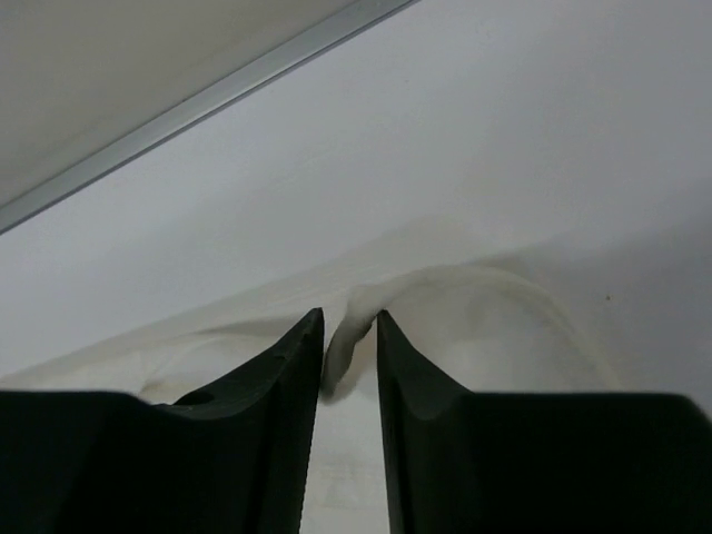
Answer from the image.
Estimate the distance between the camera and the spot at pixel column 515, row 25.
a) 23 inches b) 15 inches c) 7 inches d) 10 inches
d
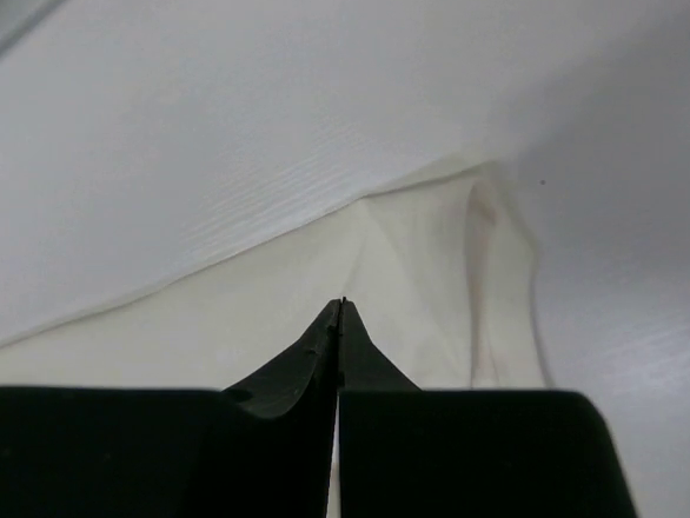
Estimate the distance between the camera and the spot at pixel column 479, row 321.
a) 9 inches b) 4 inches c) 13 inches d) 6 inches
a
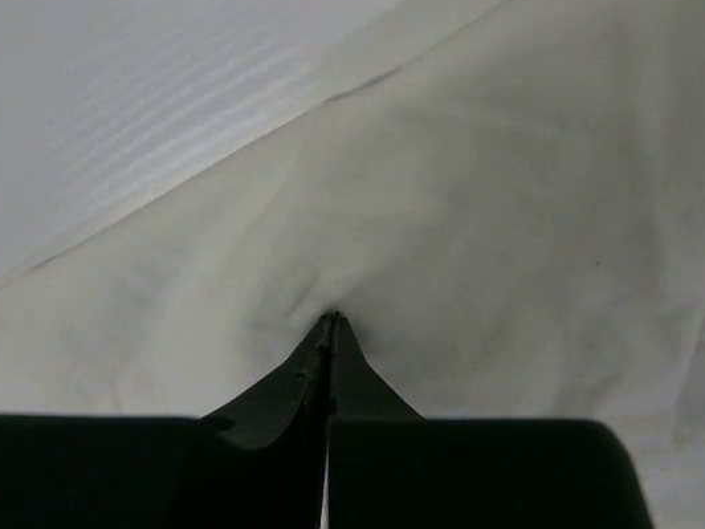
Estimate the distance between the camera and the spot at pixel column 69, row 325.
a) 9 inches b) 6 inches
b
